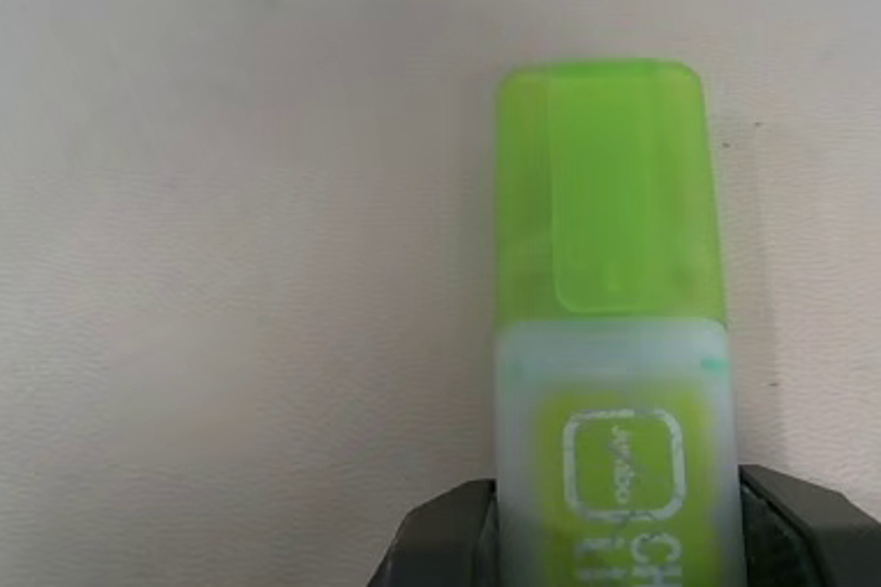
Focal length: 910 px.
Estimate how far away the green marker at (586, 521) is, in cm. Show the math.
Real span ≈ 2.2 cm
Endpoints: (502, 523), (740, 520)
Apparent span = √((740 - 502)² + (523 - 520)²) = 238 px
Distance from the camera = focal length × real span / apparent span = 910 × 2.2 / 238 = 8.4 cm
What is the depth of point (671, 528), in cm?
8.3
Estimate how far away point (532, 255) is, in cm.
9.2
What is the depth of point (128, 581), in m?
0.100
